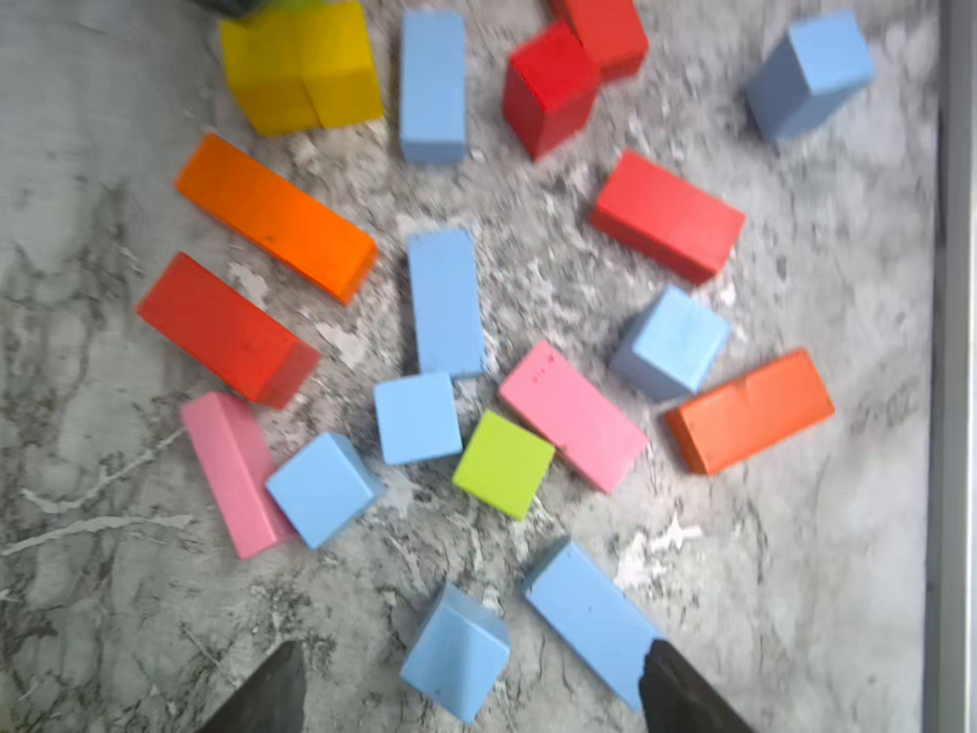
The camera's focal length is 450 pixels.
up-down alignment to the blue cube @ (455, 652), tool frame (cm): down: 6
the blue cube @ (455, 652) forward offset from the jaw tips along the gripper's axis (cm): 4
